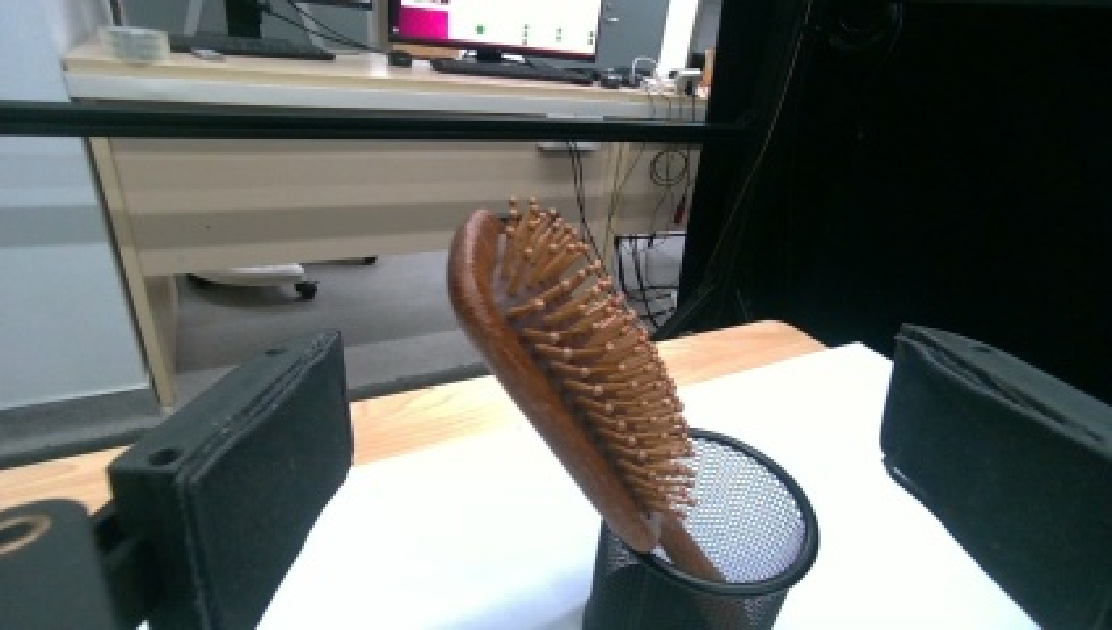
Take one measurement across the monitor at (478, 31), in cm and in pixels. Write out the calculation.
Real size ≈ 59.4 cm
Edge pixels: (389, 31), (596, 31)
Size in the image = 596 - 389 = 207 px
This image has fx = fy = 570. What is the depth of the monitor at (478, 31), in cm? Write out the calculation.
Distance = focal length * real size / size in the image = 570 * 59.4 / 207 = 163.6 cm
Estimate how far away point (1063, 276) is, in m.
1.062
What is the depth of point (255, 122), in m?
0.870
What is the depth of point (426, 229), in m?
1.430
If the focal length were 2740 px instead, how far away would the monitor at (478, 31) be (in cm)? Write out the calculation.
Distance = focal length * real size / size in the image = 2740 * 59.4 / 207 = 786.3 cm
